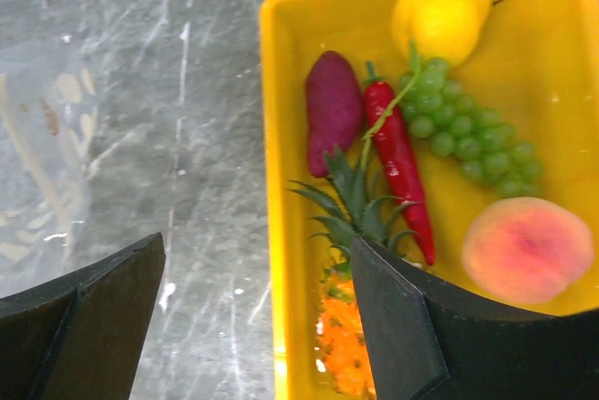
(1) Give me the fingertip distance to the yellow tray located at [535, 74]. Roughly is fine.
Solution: Around 303 millimeters, I'd say.
